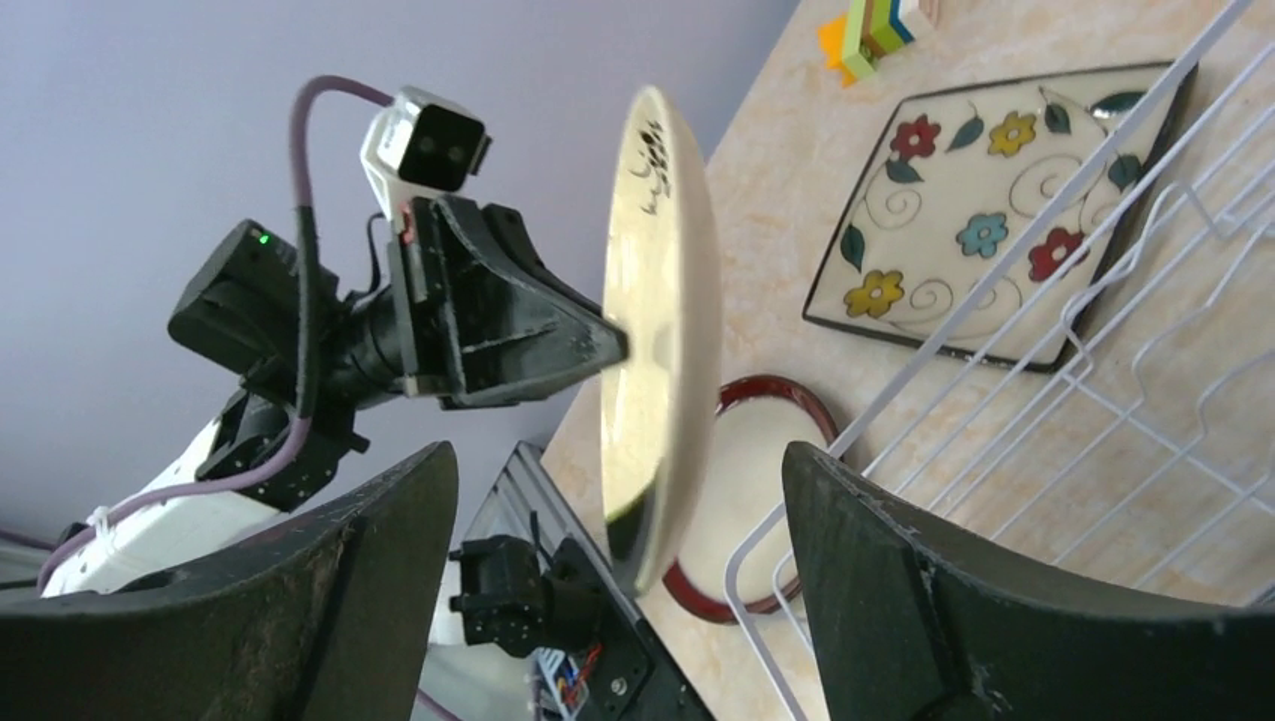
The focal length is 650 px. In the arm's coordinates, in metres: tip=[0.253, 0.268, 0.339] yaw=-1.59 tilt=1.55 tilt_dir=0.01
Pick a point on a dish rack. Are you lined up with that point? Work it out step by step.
Dish rack: pixel (1144, 511)
Going straight down, the gripper lands at: (652, 469)
Error right in the picture ≈ 0.054 m
Error up in the picture ≈ 0.070 m (as if seen from straight overhead; perspective puts the point's pixel below the landing spot)
Picture right, in the arm's axes = (cos(yaw), sin(yaw)) = (cos(-1.59), sin(-1.59)) = (-0.019, -1.000)
Picture up, in the arm's axes = (-sin(yaw), cos(yaw)) = (1.000, -0.019)
Move = error right · picture right + error up · picture up = 0.054 · (-0.019, -1.000) + 0.070 · (1.000, -0.019) = (0.069, -0.055) m
New position = tip + move = (0.253, 0.268) + (0.069, -0.055) = (0.322, 0.213) m
Distance to move = √(0.069² + (-0.055)²) = 0.088 m
Lined up (within 0.02 m)? 0.088 ≥ 0.02, so no
